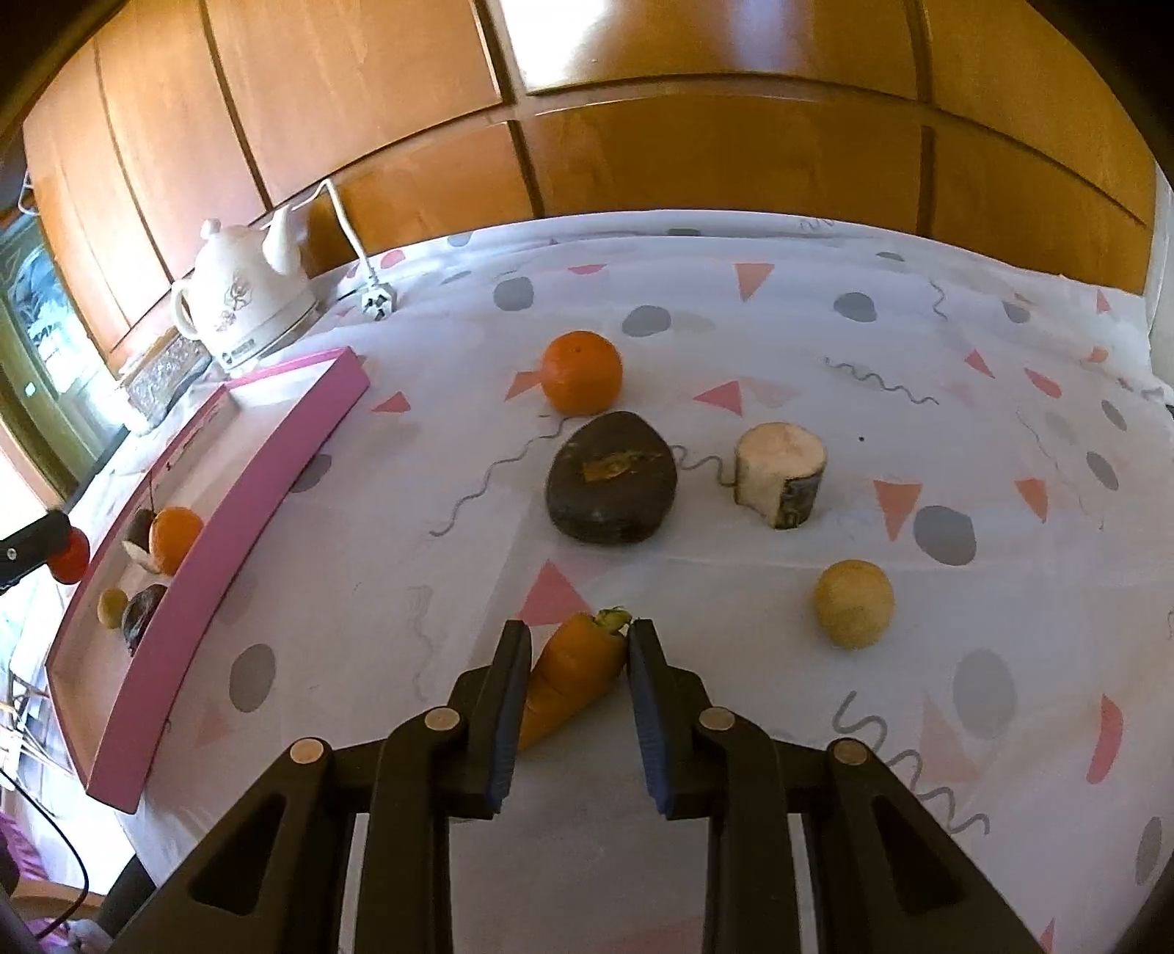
From the camera's view, which side of the white teapot should I push, right or left, to slide it toward the carrot?
Left.
To put the dark avocado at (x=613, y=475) on the opposite side of the white teapot in the camera's view, should it be moved right or left?
Left.
Reading the picture upward from its lower edge, which comes last, the white teapot or the dark avocado?
The white teapot.
Answer false or true: the small yellow fruit at (x=853, y=591) would be the longer one if set beside the dark avocado.
False.
If I'm setting the small yellow fruit at (x=853, y=591) down, will it need less room than the dark avocado?
Yes.
Suppose the frame were flipped horizontally; would the carrot then be leftward of the small yellow fruit at (x=853, y=591)?
No.
